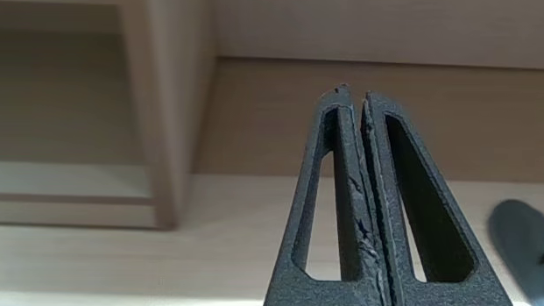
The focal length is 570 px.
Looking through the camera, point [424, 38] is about 126.8 cm away.
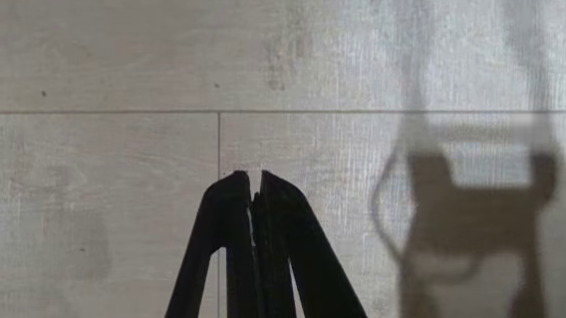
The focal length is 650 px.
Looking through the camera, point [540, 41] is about 58.1 cm away.
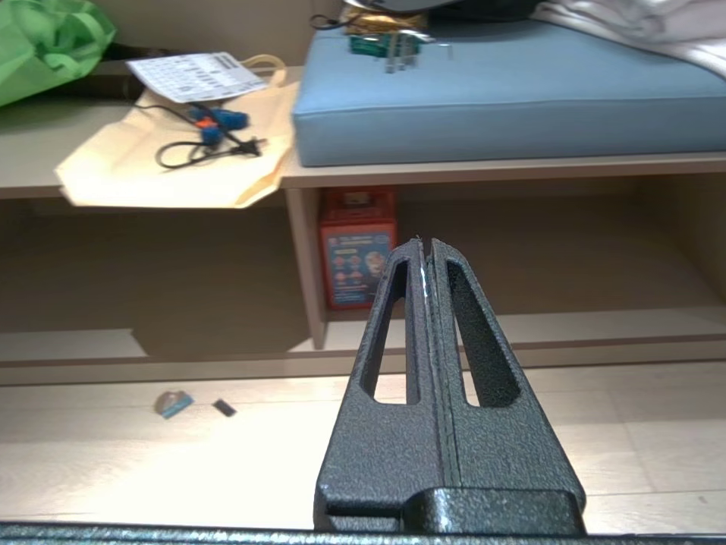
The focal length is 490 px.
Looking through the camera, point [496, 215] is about 117.9 cm away.
